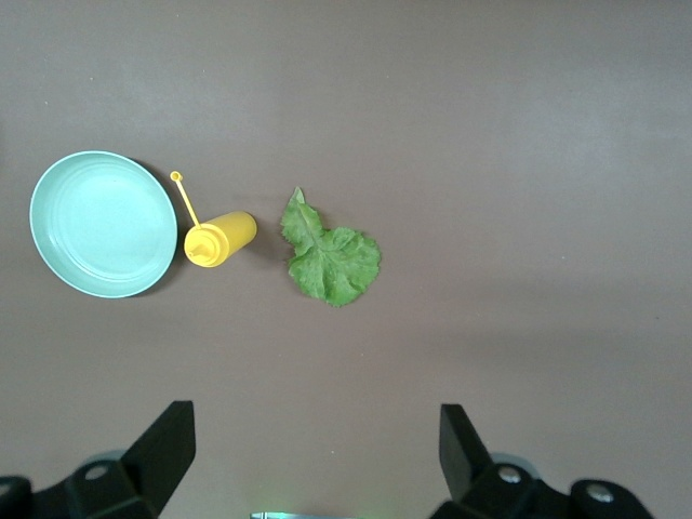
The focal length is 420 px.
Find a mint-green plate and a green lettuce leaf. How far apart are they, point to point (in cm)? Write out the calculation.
Mint-green plate: pixel (102, 215), depth ≈ 57.4 cm
Green lettuce leaf: pixel (335, 264), depth ≈ 57.6 cm
Difference across the image ≈ 33.0 cm
Depth difference = 57.6 - 57.4 = 0.2 cm
Distance = √(difference across the image² + depth difference²) = √(33.0² + 0.2²) = 33.0 cm
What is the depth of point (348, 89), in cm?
53.6
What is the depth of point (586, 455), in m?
0.639
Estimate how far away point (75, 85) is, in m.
0.543
